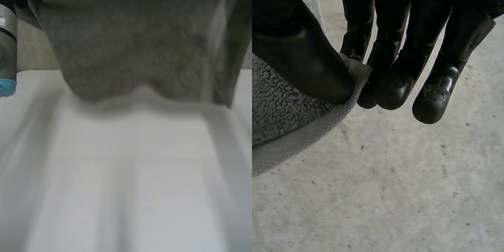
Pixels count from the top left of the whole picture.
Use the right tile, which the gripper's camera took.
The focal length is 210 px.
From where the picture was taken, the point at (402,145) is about 59.7 cm away.
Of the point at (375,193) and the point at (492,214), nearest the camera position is the point at (375,193).
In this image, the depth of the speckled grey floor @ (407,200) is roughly 58.1 cm.
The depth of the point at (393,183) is 57.1 cm.
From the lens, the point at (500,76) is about 78.0 cm away.
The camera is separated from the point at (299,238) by 46.3 cm.
